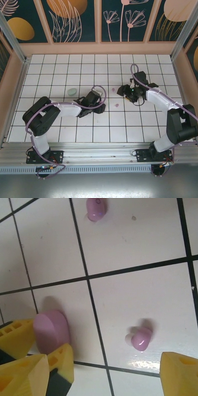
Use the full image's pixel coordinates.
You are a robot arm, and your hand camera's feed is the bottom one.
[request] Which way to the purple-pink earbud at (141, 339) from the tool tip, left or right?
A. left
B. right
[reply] B
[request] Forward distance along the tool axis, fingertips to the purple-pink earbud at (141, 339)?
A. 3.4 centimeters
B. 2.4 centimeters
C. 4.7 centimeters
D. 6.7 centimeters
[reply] D
